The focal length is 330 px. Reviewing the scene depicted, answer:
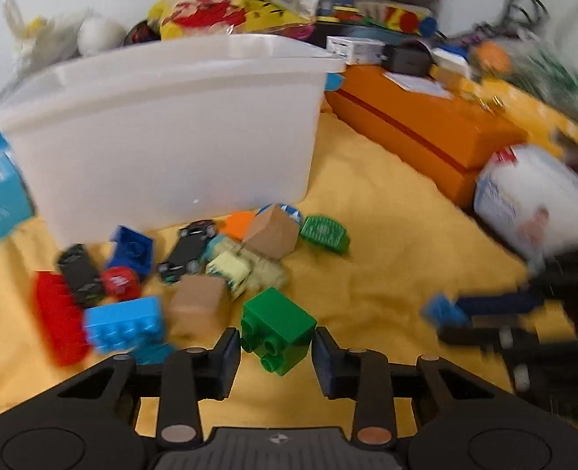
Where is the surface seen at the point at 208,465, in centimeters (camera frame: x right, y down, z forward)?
(-1.4, 4.1, 4.8)

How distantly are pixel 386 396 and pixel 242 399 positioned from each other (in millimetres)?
118

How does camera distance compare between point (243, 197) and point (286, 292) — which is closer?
point (286, 292)

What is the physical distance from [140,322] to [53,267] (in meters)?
0.119

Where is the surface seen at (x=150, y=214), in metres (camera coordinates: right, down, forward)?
(-0.113, -0.018, 0.255)

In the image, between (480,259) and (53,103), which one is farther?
(480,259)

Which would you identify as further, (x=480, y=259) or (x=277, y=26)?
(x=277, y=26)

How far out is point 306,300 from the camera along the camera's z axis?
0.733ft

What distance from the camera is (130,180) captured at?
0.228 m

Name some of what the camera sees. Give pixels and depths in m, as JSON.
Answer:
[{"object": "orange box", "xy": [421, 132], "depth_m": 0.361}, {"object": "white wipes pack", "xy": [541, 203], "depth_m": 0.260}, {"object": "white plastic bin", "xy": [169, 137], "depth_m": 0.218}, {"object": "green brick", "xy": [277, 328], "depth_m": 0.136}, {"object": "red brick", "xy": [56, 319], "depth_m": 0.167}, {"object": "light blue brick", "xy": [124, 330], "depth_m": 0.177}]

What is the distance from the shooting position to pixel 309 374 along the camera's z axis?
0.592 feet

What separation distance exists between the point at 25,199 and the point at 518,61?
628 mm

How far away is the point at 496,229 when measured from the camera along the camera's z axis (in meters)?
0.326

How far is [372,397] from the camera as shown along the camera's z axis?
0.239ft

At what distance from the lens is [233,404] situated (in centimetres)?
16.4

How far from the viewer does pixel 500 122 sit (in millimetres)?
327

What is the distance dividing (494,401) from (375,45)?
0.500 m

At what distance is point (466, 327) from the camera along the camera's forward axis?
158mm
